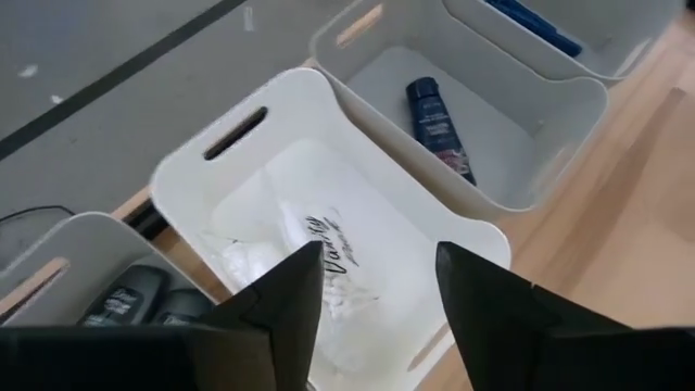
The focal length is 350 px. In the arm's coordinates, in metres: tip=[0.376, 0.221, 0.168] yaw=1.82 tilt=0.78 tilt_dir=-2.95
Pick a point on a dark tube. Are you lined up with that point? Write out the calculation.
Dark tube: pixel (441, 128)
Spot straight below the gripper: (358, 308)
Offset right in the picture ≈ 0.076 m
Offset up in the picture ≈ 0.153 m
Picture right, in the arm's axes = (cos(yaw), sin(yaw)) = (cos(1.82), sin(1.82)) = (-0.247, 0.969)
Picture up, in the arm's axes = (-sin(yaw), cos(yaw)) = (-0.969, -0.247)
Move = offset right · picture right + offset up · picture up = 0.076 · (-0.247, 0.969) + 0.153 · (-0.969, -0.247) = (-0.167, 0.036) m
New position = tip + move = (0.376, 0.221) + (-0.167, 0.036) = (0.209, 0.257) m
Length of the move = √((-0.167)² + 0.036²) = 0.171 m
Lined up (within 0.02 m)? 0.171 ≥ 0.02, so no
